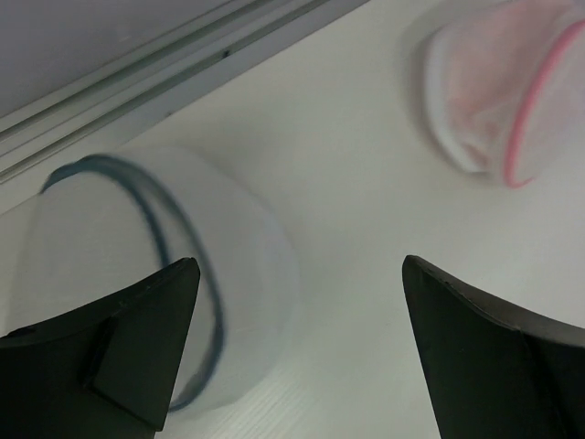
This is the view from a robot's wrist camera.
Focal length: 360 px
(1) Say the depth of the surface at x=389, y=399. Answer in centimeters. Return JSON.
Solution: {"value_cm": 33}
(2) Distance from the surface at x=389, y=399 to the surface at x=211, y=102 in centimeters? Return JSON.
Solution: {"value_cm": 31}
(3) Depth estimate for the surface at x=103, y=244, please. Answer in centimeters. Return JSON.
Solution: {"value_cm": 27}
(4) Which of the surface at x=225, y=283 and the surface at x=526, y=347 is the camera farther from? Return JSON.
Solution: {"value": "surface at x=225, y=283"}
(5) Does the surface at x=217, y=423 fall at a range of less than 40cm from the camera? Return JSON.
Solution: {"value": true}
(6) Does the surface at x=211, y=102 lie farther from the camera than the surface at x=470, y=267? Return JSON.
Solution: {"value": false}
